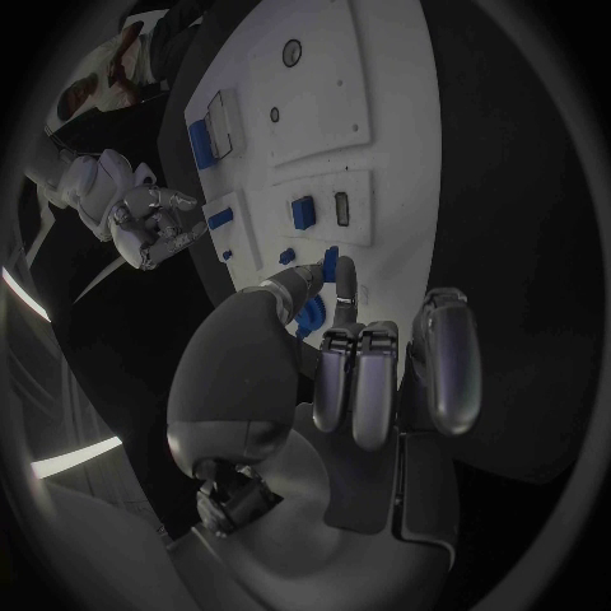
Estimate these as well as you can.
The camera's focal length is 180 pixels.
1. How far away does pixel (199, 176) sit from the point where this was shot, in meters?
0.285 m
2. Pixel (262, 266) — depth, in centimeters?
27.6 cm
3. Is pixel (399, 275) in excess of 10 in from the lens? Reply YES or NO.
NO
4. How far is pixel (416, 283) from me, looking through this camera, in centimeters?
13.4 cm
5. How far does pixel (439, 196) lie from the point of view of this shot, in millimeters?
93 mm
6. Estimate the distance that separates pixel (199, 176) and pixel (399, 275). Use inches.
15.7 in
